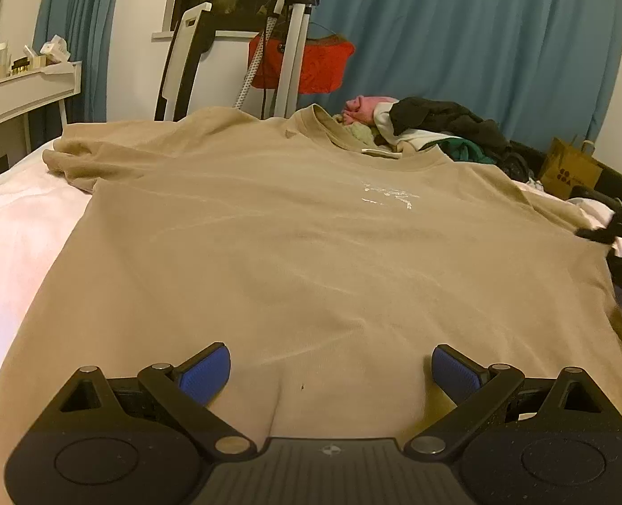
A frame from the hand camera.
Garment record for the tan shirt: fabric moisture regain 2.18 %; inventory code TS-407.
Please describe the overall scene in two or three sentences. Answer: A tan short-sleeved shirt is spread out across a light-coloured surface in an indoor room, with a black gripper bearing blue pads in the foreground. Behind the shirt are a pile of assorted clothes, upright metal poles and a red item hanging beside them. Blue curtains and a white table form part of the background.
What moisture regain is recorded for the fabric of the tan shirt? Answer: The recorded moisture regain of the tan shirt's fabric is 2.18 %.
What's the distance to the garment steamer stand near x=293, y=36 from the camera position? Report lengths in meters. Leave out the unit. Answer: 0.748
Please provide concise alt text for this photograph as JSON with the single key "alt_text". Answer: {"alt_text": "A tan T-shirt with a small white chest logo spread out in front of a black two-fingered gripper, with a pile of clothes behind it."}
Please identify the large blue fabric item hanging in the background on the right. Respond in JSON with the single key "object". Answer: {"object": "curtain"}
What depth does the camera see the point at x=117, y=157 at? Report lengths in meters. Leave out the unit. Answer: 0.295
